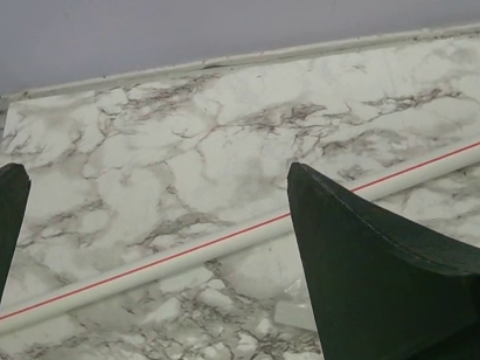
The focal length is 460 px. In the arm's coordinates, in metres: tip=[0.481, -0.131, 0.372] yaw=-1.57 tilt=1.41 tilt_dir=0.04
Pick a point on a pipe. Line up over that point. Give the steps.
Pipe: at (450, 158)
Where the gripper would land: (259, 316)
Offset right in the picture ≈ 0.201 m
Offset up in the picture ≈ 0.133 m
Picture right, in the arm's axes = (cos(yaw), sin(yaw)) = (cos(-1.57), sin(-1.57)) = (0.001, -1.000)
Picture up, in the arm's axes = (-sin(yaw), cos(yaw)) = (1.000, 0.001)
Move = offset right × picture right + offset up × picture up = 0.201 × (0.001, -1.000) + 0.133 × (1.000, 0.001) = (0.133, -0.201) m
Goal = tip + move = (0.481, -0.131) + (0.133, -0.201) = (0.614, -0.332) m
Length of the move = √(0.133² + (-0.201)²) = 0.241 m
Lined up already (within 0.02 m)? 0.241 ≥ 0.02, so no
